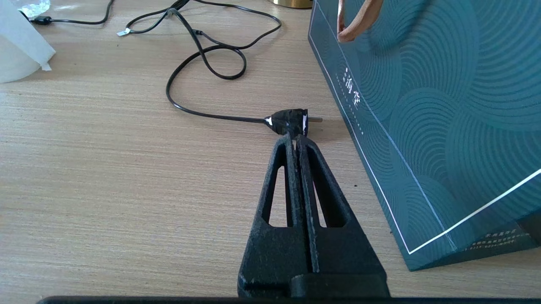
Which would the camera see as farther away: the spot at (x=434, y=135) or the spot at (x=363, y=206)?
the spot at (x=363, y=206)
Q: distance between the spot at (x=95, y=118) and the spot at (x=127, y=207)?
~12.3 cm
Estimate the distance from the camera to the spot at (x=95, y=118).
~29.5 cm
distance from camera to the spot at (x=232, y=162)?
~26.6 cm
Is the spot at (x=491, y=89) nearer to the point the photo was taken from than the spot at (x=127, y=207)?
yes
I'm wondering how far the spot at (x=450, y=242) is from the spot at (x=491, y=89).
~9.6 cm
Range to the spot at (x=450, y=242)?
~16.8 cm
Distance of the spot at (x=363, y=206) relative to the spot at (x=232, y=162)?
~12.9 cm
